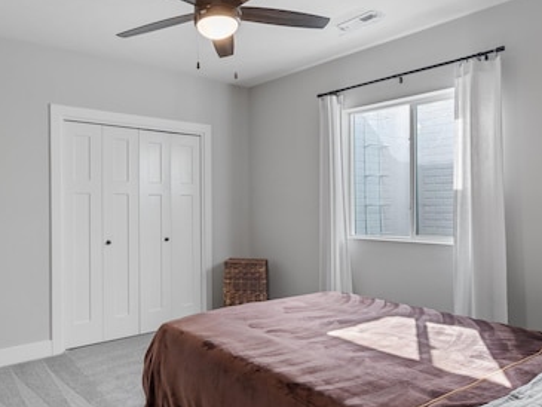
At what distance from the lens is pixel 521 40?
10.6 feet

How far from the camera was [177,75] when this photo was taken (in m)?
4.44

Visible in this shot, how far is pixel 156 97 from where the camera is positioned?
167 inches

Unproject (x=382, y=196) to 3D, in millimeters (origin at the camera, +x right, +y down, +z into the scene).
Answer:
(935, -60, 4079)

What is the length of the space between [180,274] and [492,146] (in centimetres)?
295

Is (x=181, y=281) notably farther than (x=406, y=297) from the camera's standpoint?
Yes

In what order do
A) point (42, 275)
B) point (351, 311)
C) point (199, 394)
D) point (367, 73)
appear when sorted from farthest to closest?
point (367, 73) > point (42, 275) > point (351, 311) > point (199, 394)

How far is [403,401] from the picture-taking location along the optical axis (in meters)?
1.59

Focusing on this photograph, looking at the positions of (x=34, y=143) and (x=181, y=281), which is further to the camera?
(x=181, y=281)

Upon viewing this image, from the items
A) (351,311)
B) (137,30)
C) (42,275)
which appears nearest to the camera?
(137,30)

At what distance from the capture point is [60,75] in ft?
11.7

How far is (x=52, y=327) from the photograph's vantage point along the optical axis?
346 cm

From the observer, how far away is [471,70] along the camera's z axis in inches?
131

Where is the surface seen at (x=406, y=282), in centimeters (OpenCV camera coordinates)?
(106, 64, 382)

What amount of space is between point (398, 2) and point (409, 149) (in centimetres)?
118

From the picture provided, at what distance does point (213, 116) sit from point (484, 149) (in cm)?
261

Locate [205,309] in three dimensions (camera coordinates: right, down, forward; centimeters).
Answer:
(-73, 114, 469)

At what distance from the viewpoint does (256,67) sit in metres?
4.42

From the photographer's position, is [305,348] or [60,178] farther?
[60,178]

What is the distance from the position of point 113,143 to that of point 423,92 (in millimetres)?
2681

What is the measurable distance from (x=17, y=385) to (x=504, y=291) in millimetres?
3366

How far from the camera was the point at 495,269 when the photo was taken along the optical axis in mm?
3222

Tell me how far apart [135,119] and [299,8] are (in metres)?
1.84
